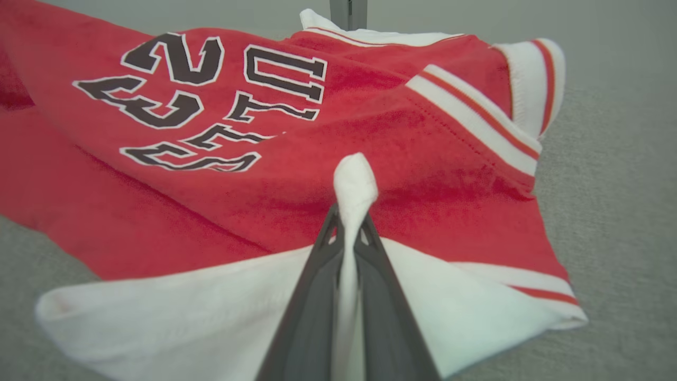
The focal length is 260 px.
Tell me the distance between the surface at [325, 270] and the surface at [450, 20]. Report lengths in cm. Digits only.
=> 57.2
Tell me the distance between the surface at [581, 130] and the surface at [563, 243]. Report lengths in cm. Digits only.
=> 10.4
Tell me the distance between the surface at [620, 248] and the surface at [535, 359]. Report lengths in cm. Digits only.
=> 7.7
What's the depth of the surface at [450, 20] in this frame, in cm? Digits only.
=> 48.2
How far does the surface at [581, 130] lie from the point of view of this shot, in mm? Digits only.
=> 176
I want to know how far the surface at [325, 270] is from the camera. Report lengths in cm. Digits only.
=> 7.2
